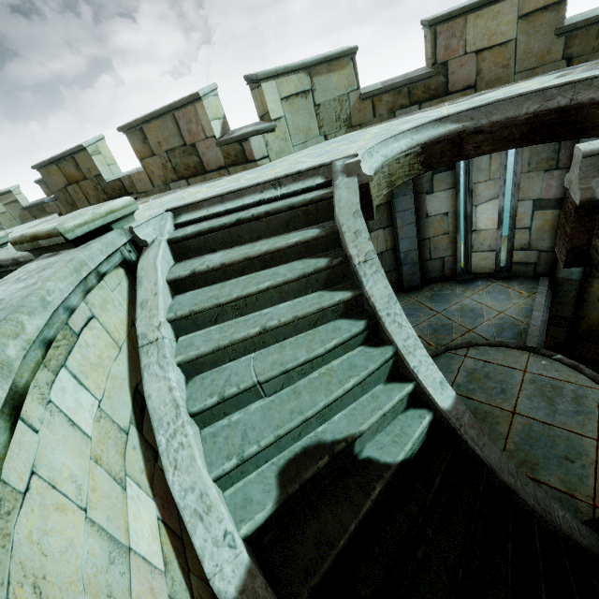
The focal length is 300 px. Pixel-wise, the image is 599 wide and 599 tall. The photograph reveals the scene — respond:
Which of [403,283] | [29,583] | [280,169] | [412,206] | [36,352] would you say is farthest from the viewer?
[403,283]

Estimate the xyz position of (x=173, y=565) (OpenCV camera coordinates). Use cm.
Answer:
(-87, 185, 208)

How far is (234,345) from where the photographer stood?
300cm

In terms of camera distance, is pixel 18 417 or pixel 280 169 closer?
pixel 18 417

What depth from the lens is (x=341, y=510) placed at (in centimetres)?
241

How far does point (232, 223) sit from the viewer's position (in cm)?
341

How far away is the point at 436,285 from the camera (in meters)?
8.59

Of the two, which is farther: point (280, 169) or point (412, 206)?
point (412, 206)

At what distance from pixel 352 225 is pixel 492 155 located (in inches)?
224

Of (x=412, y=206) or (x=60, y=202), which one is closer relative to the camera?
(x=412, y=206)

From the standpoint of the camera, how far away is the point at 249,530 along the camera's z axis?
7.39ft

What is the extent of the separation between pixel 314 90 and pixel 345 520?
275 inches

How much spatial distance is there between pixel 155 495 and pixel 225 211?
293cm

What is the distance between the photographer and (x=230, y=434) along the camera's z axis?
2656mm

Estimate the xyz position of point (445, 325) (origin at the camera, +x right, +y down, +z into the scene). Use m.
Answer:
(3.51, 0.62, 7.17)

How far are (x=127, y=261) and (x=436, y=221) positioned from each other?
7.18 meters

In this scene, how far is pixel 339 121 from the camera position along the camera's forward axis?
640cm

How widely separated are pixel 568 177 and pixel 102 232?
3939mm

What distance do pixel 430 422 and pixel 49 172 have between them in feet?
34.5

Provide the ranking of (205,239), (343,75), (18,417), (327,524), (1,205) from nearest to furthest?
(18,417) < (327,524) < (205,239) < (343,75) < (1,205)

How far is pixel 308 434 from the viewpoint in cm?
276

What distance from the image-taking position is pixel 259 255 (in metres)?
3.27

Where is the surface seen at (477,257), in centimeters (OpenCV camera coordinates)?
(478, -112, 802)
